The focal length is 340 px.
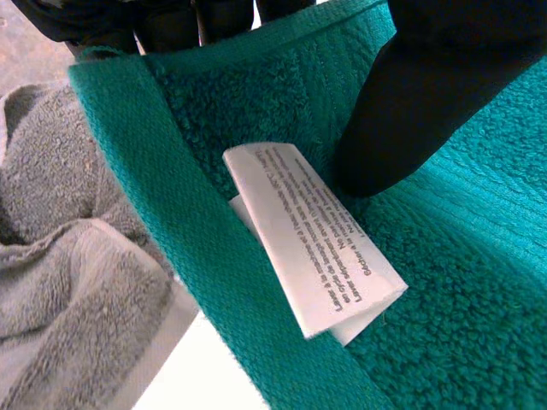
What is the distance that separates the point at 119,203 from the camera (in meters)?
0.225

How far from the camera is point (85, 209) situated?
0.229 meters
